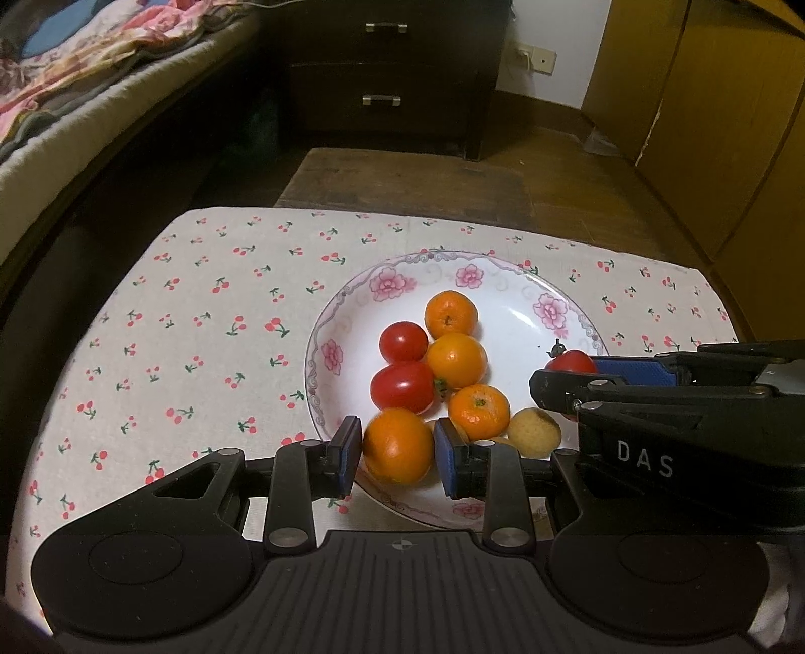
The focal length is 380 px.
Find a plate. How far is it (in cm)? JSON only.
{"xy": [347, 297], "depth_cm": 23.5}
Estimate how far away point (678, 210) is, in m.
0.713
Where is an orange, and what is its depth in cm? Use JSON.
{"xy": [398, 445], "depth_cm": 14.6}
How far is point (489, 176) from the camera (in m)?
0.422
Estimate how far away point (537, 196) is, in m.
0.886
